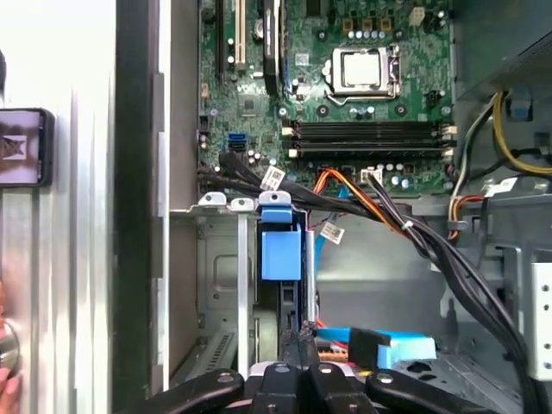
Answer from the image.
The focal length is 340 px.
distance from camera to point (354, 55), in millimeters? 325mm
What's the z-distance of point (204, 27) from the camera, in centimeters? 33.3cm
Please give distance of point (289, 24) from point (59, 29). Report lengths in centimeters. 24.3cm
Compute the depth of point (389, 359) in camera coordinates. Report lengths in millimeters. 131mm
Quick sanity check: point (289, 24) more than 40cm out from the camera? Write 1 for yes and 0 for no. 0
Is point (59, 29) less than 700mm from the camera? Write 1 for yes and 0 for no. 1
